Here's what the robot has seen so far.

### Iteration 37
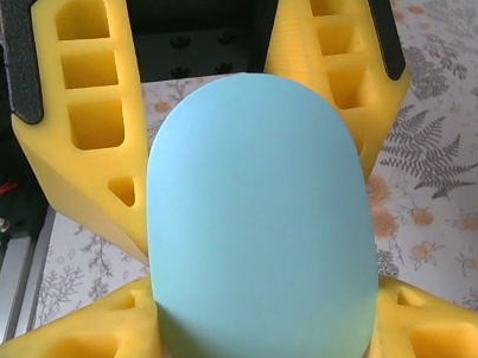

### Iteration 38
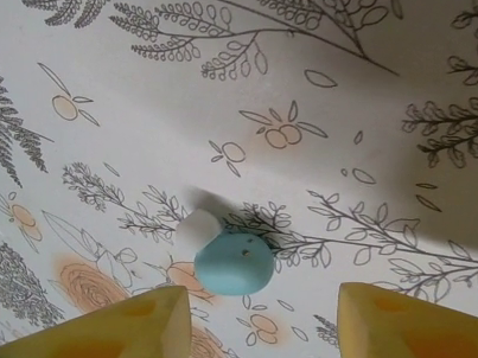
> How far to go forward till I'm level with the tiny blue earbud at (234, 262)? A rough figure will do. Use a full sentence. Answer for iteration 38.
Along where the gripper points, the separation between its tips and the tiny blue earbud at (234, 262) is 2 cm.

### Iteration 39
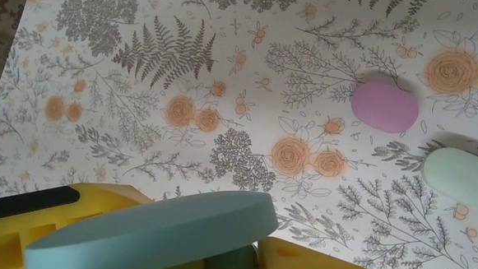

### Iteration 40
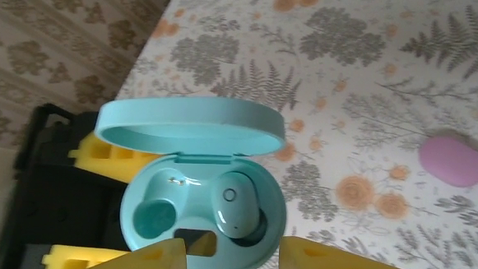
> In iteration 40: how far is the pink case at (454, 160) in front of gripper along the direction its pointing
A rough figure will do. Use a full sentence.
The approach depth from the fingertips to the pink case at (454, 160) is about 20 cm.
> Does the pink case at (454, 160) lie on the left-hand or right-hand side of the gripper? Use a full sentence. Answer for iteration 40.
The lateral correction needed for the pink case at (454, 160) is to the right.

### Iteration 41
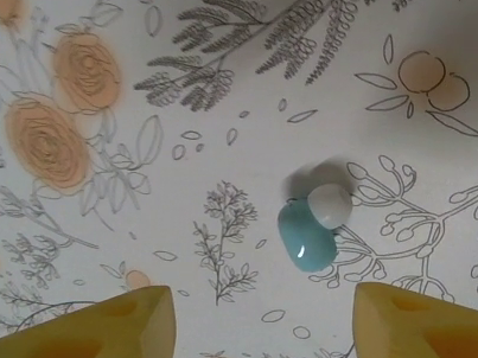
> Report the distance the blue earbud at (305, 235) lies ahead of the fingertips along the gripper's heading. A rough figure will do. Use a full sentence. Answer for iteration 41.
Along the tool axis, the blue earbud at (305, 235) sits beyond the tool tip by 3 cm.
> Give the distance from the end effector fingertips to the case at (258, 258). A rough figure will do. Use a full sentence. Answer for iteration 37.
The case at (258, 258) is located 2 cm from the end effector's fingertips.
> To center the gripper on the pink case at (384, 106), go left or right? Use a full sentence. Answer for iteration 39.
Relative to my fingers, the pink case at (384, 106) is on my right.
